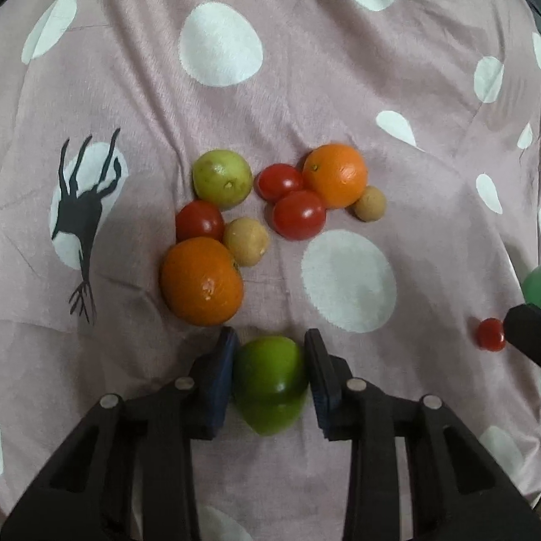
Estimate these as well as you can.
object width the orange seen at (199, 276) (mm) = 34
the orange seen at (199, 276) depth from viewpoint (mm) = 100
